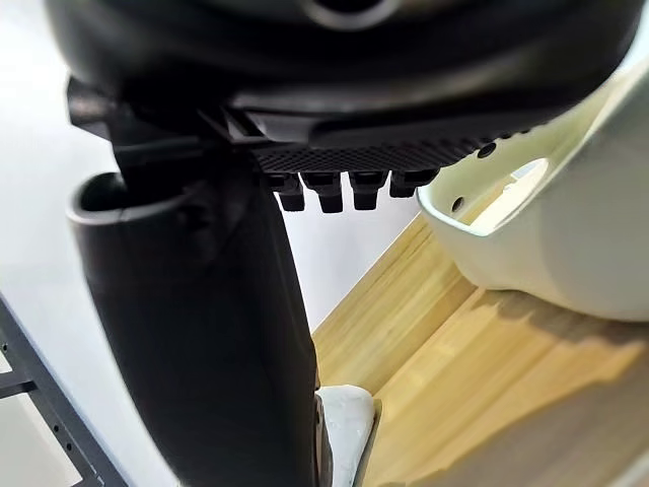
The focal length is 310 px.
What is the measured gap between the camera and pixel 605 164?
0.069 m

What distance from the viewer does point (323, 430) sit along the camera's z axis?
0.097 m

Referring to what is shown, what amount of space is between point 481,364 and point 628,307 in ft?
0.193

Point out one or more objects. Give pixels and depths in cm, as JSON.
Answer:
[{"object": "cream slipper", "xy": [567, 245], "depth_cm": 9.0}]

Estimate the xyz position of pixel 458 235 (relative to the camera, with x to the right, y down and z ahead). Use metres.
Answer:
(0.052, -0.005, 0.125)

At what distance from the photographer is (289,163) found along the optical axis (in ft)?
0.225

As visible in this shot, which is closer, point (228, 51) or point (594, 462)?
point (228, 51)

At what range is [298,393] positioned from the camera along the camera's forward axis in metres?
0.071

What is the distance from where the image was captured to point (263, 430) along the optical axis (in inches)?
2.54

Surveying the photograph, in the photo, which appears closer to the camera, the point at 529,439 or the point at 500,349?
the point at 529,439

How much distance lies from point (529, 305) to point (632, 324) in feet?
0.135

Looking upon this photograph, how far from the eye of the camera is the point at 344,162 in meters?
0.069

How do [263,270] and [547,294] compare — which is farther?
[547,294]

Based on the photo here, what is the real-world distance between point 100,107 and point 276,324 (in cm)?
4.9

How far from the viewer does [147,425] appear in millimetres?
60

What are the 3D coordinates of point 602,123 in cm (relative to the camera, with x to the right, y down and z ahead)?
(5.7, -2.7, 6.4)

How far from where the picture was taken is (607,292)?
0.278ft

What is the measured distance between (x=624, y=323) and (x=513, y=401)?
3.9cm
